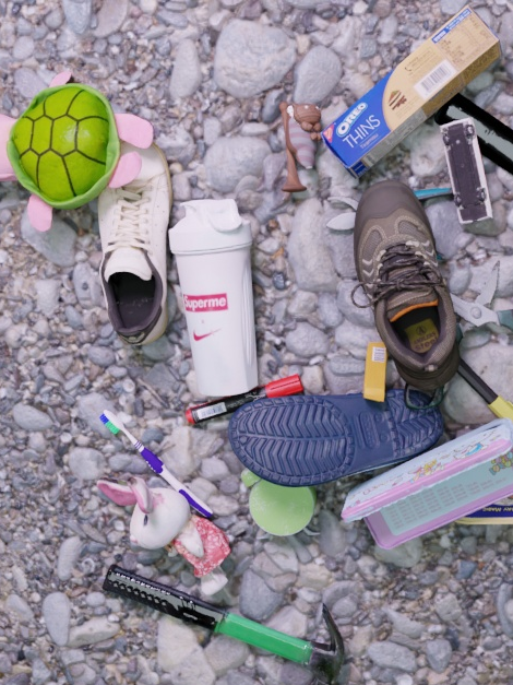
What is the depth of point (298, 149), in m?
1.109
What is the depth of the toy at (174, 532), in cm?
121.3
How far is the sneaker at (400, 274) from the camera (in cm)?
107.0
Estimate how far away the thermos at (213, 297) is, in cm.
115.3
